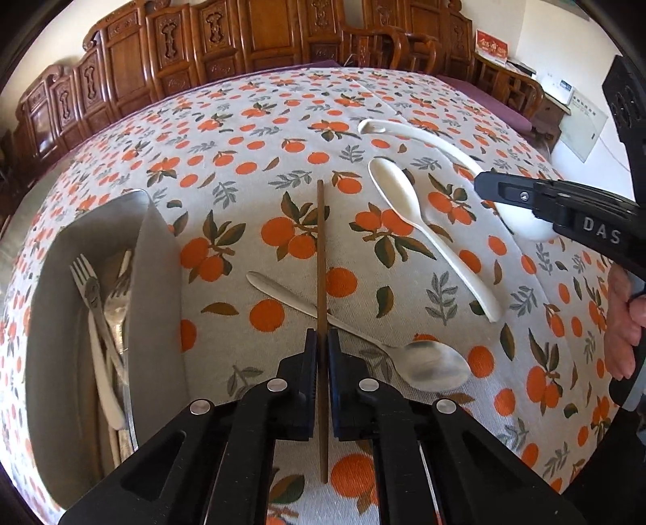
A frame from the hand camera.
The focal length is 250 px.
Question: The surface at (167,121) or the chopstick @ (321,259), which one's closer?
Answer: the chopstick @ (321,259)

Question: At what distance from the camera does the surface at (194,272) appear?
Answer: 15.8 centimetres

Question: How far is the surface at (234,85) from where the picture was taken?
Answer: 38.6 centimetres

